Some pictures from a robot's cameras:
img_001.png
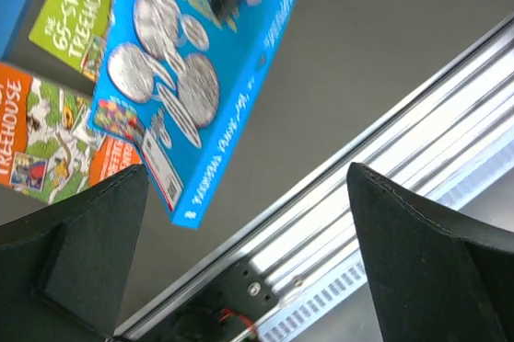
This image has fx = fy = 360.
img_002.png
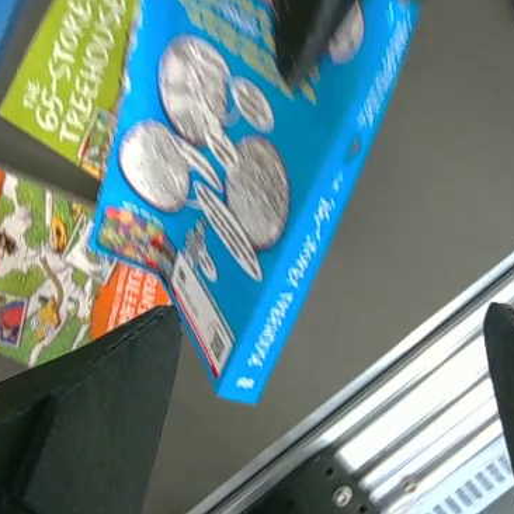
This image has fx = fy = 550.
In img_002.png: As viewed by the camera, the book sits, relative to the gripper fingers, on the left.
